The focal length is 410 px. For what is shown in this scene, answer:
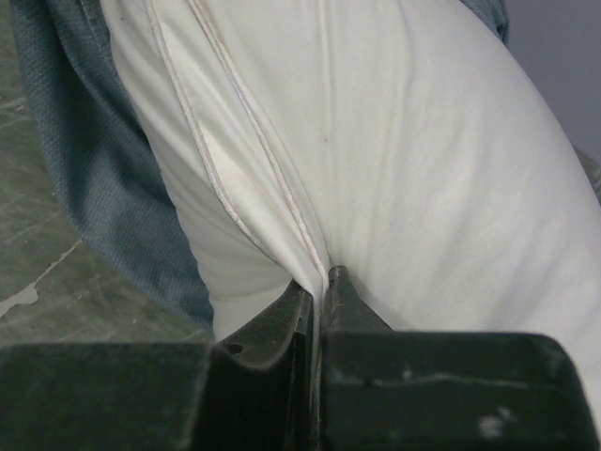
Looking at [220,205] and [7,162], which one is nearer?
[220,205]

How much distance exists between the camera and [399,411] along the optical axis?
29mm

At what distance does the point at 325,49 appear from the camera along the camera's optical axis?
0.130m

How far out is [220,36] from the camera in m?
0.135

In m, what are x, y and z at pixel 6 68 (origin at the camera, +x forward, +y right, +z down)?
(0.428, -0.286, -0.154)

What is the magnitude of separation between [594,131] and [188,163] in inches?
23.97

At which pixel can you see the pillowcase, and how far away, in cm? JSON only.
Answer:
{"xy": [427, 169], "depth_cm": 13.2}

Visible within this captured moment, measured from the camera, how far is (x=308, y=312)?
0.099 meters

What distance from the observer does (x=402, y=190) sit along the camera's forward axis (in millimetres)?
133

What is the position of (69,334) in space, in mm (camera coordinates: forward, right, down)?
(356, -189, 90)

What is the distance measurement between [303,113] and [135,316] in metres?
0.299

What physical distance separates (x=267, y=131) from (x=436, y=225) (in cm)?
6.4

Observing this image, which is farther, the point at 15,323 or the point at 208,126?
the point at 15,323

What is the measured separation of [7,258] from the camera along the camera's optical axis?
36.8 cm

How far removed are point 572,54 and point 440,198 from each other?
50.8 cm

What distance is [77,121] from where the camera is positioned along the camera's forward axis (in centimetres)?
26.2

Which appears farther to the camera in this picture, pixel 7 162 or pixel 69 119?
pixel 7 162

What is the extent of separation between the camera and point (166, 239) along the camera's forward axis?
30.6cm
